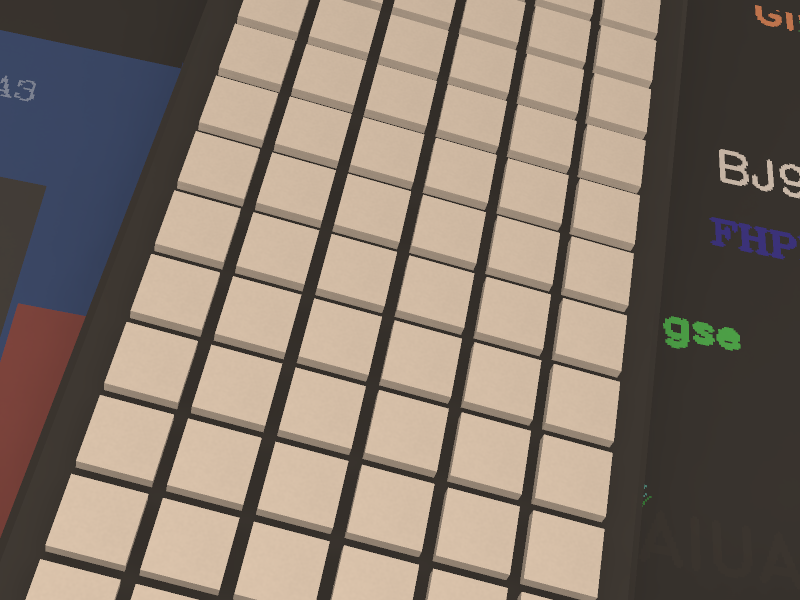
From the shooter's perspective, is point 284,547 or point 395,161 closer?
point 284,547

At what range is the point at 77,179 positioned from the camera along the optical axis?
34.0 centimetres

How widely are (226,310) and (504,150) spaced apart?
0.296 ft

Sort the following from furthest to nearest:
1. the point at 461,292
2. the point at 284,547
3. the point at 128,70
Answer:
1. the point at 128,70
2. the point at 461,292
3. the point at 284,547

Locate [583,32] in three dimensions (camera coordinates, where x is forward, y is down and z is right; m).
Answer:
(0.381, -0.074, 0.050)

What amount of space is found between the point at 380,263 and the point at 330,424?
0.148ft

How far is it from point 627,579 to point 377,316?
0.080 m

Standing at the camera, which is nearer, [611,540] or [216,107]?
[611,540]

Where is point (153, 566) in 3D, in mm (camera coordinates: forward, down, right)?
(272, 52, -48)

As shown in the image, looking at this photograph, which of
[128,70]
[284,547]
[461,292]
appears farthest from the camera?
[128,70]

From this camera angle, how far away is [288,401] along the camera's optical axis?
0.980ft

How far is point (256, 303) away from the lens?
311mm

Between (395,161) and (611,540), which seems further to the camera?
(395,161)

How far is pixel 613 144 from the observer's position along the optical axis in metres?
0.360

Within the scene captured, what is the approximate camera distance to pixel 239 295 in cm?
31.1

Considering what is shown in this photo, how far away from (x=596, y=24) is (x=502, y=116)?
0.051m

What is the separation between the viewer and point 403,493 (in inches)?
11.51

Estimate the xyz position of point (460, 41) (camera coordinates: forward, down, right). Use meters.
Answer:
(0.369, -0.069, 0.016)

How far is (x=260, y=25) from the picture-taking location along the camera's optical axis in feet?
1.178

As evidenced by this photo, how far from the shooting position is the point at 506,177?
346mm

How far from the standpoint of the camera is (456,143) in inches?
13.90

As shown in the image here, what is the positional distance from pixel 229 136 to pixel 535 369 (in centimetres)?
9.4

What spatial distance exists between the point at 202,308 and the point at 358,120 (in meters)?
0.072
